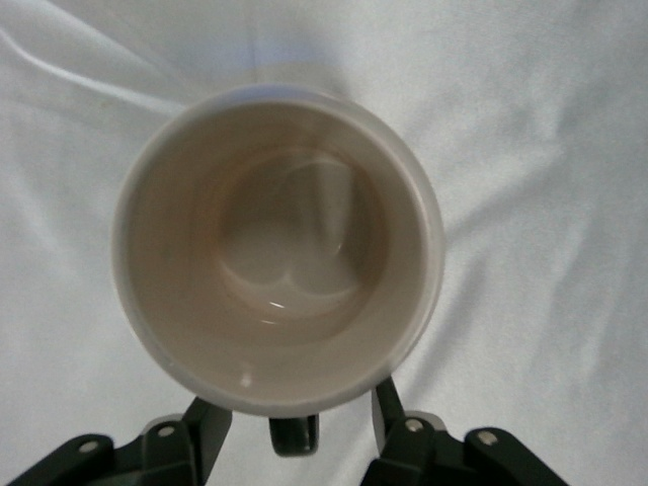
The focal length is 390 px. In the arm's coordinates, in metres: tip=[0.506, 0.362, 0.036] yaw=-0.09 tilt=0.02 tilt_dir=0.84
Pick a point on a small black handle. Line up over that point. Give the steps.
Small black handle: at (295, 433)
Where the gripper would land: (300, 387)
Error right in the image: about 0.000 m
Error up in the image: about 0.006 m, after correcting for the viewing angle (in raw pixels, the point is below the landing spot)
Image right, in the arm's axes = (cos(yaw), sin(yaw)) = (cos(-0.09), sin(-0.09)) = (0.996, -0.090)
Image up, in the arm's axes = (-sin(yaw), cos(yaw)) = (0.090, 0.996)
Move = error right * image right + error up * image up = 0.000 * (0.996, -0.090) + 0.006 * (0.090, 0.996) = (0.001, 0.006) m
Goal = tip + move = (0.506, 0.362) + (0.001, 0.006) = (0.507, 0.368) m
Distance to move = sqrt(0.001^2 + 0.006^2) = 0.006 m
Already lined up (within 0.02 m)? 0.006 < 0.02, so yes
